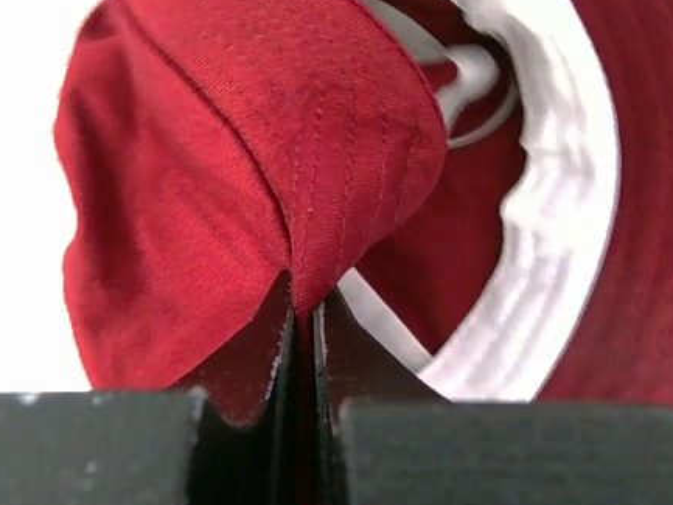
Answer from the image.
- estimated depth of the point at (372, 390): 8.1 cm
- the point at (367, 149) distance to camera: 13.1 cm
- the point at (297, 24)/the point at (633, 249) farther from lens: the point at (633, 249)
- camera-to-point at (275, 106) distance: 13.8 cm
- depth at the point at (533, 24): 14.8 cm
- 3D distance between the point at (633, 249) and the point at (367, 149): 7.6 cm
- estimated depth of the point at (431, 319): 17.4 cm
